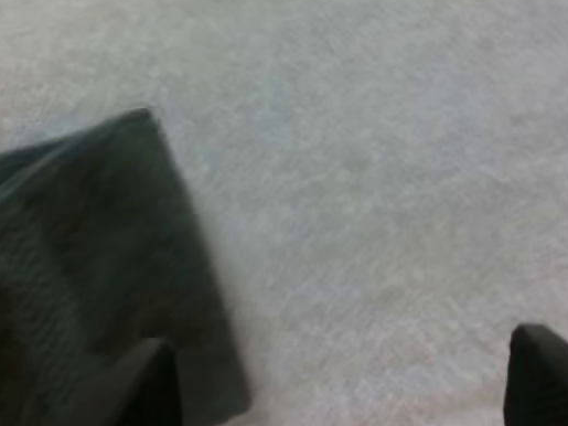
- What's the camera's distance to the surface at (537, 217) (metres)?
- 0.369 metres from the camera.
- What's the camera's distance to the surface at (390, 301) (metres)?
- 0.358 metres from the camera.
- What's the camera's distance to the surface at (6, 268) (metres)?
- 0.318 metres from the camera.
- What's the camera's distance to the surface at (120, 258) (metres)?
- 0.321 metres from the camera.
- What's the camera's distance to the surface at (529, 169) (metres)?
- 0.374 metres from the camera.
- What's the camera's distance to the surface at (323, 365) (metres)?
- 0.350 metres from the camera.
